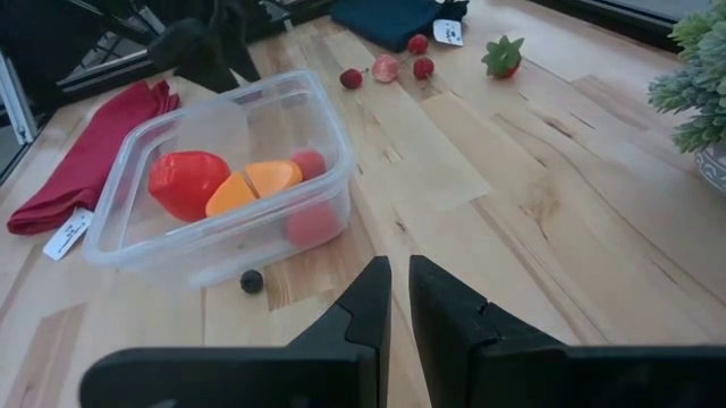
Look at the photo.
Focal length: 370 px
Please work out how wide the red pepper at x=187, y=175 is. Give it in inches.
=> Approximately 2.1 in
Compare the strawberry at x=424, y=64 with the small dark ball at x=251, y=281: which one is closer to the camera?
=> The small dark ball
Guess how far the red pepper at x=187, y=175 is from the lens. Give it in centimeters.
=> Approximately 27.9 cm
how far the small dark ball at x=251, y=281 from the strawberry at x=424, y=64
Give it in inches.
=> Approximately 11.5 in
